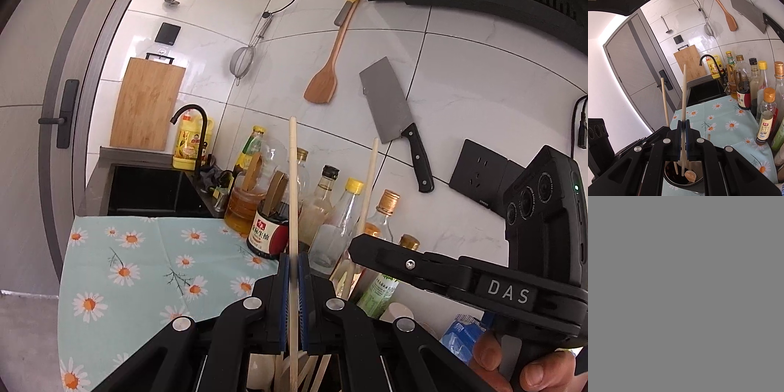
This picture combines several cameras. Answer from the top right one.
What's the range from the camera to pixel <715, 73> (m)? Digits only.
0.911
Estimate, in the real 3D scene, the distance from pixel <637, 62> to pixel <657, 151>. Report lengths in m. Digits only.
1.276
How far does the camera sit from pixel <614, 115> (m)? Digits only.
1.068
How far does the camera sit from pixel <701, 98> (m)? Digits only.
1.049
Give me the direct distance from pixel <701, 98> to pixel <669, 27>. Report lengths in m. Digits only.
0.895
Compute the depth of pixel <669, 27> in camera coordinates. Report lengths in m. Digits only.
0.788
